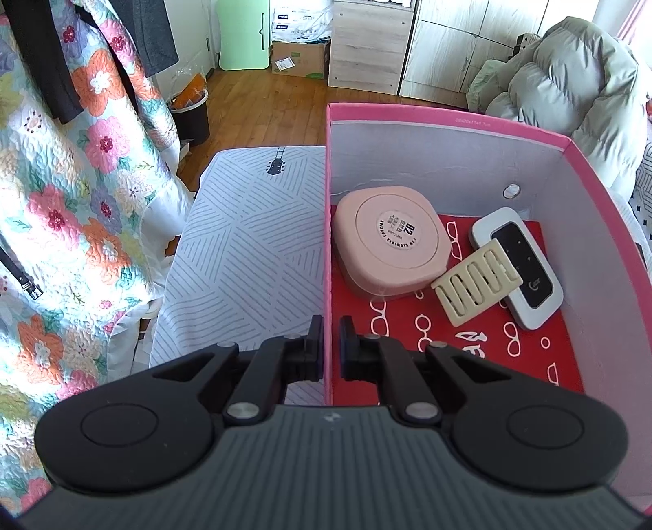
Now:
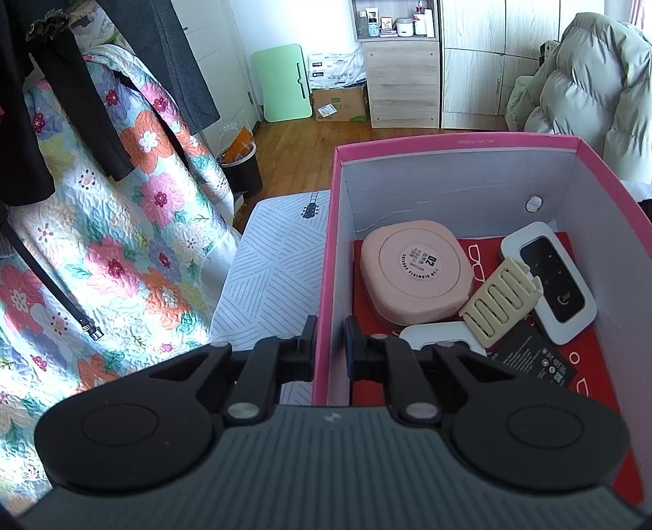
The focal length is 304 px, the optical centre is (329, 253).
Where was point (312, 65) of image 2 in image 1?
[277, 17]
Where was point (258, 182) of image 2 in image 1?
[205, 130]
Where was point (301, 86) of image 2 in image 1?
[262, 36]
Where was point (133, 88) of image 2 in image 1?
[93, 24]
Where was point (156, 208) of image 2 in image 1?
[100, 154]
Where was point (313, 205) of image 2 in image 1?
[278, 161]
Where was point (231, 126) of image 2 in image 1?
[185, 71]
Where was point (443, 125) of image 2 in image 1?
[401, 93]
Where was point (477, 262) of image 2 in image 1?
[455, 239]
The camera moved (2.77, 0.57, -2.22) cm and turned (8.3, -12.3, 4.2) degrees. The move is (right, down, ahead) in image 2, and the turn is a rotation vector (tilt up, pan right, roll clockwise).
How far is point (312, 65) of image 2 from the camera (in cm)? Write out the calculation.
Match in image 1: (277, 17)
Lens distortion: too large to triangulate
Estimated depth ~ 164.3 cm
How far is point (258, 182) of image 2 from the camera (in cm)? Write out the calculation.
Match in image 1: (205, 130)
Lens distortion: too large to triangulate
Estimated depth ~ 152.7 cm
